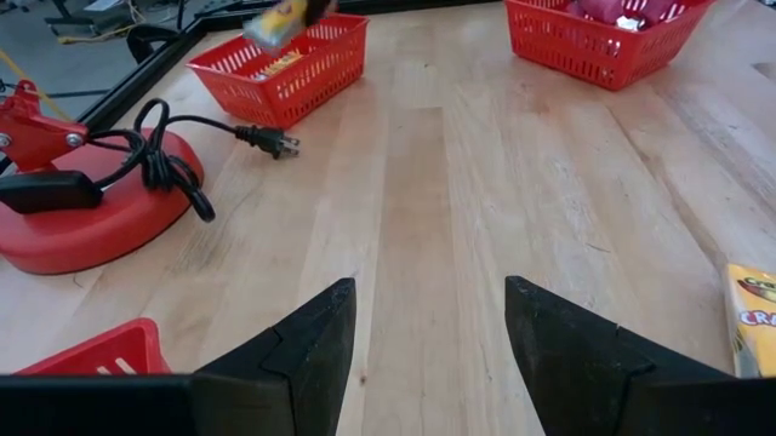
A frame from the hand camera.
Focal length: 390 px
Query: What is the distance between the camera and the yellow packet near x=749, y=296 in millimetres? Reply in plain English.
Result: It's about 188 millimetres away.
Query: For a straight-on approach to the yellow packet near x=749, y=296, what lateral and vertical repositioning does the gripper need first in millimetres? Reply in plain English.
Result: 164 millimetres right and 42 millimetres down, roughly.
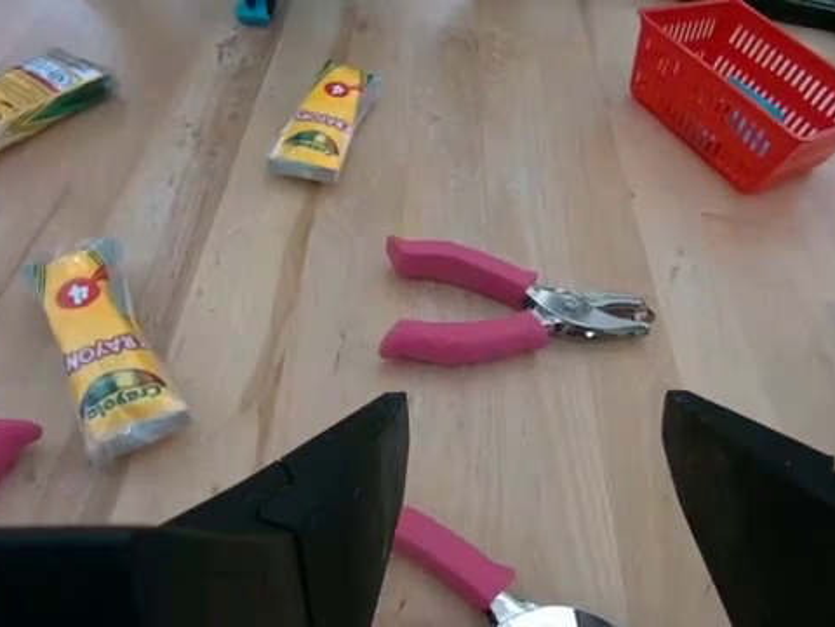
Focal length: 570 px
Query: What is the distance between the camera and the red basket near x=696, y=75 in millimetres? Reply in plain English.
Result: It's about 369 millimetres away.
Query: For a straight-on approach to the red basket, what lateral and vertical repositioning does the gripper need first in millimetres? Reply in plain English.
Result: 130 millimetres right and 75 millimetres up, roughly.
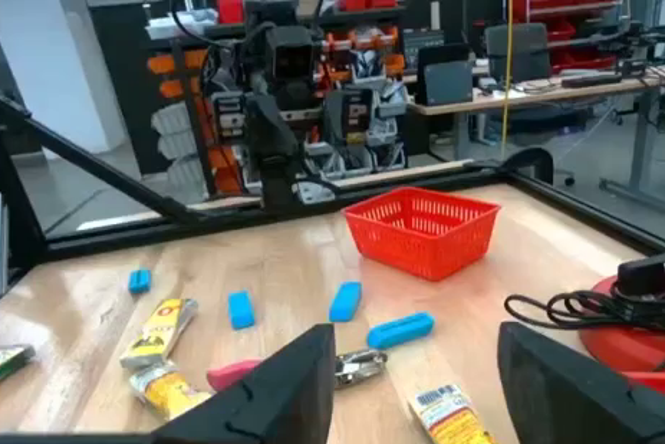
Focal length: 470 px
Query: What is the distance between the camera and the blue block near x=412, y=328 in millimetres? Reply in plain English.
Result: It's about 387 millimetres away.
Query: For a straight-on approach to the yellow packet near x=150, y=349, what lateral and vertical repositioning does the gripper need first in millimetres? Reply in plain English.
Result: 198 millimetres left and 151 millimetres down, roughly.
